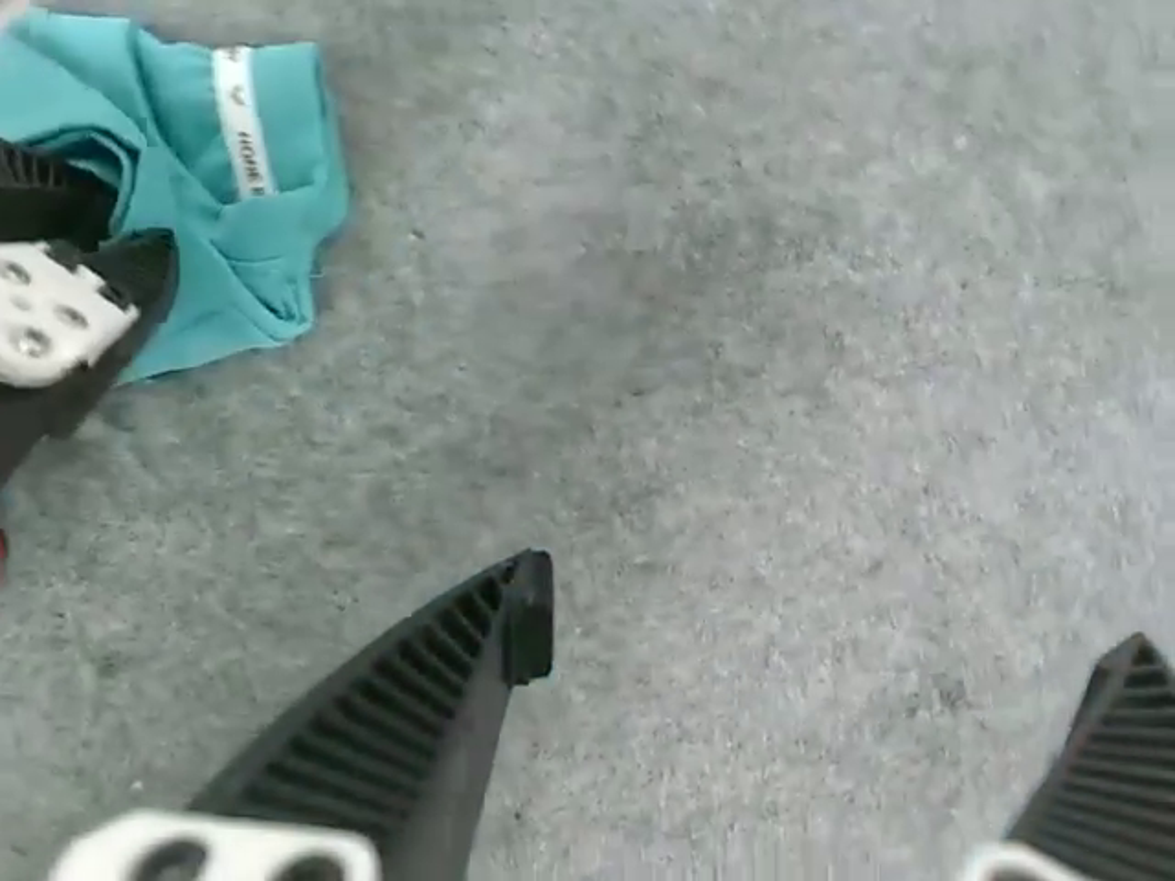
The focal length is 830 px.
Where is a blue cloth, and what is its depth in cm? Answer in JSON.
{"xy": [250, 267], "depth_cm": 24.0}
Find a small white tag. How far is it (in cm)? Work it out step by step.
Pixel: (243, 133)
Opposite edges: (228, 49), (255, 195)
Apparent span = sqrt((255 - 228)^2 + (195 - 49)^2) = 148 px
Real span ≈ 4.2 cm
Depth = focal length * real span / apparent span = 830 * 4.2 / 148 = 23.6 cm
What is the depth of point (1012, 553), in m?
0.335
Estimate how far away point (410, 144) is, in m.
0.274
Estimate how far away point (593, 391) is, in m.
0.287
